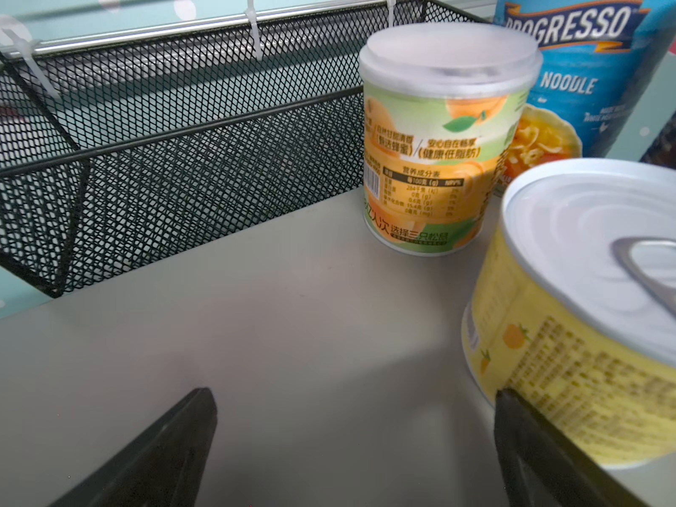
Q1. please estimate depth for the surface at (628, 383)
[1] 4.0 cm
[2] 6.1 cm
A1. 2

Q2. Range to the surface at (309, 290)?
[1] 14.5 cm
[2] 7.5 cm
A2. 1

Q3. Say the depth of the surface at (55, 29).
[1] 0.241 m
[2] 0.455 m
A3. 1

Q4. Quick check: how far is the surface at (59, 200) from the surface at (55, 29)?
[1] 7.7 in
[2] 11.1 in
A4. 1

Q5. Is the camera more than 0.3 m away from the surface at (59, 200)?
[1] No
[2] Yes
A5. 1

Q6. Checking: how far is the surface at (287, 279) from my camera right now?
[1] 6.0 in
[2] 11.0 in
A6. 1

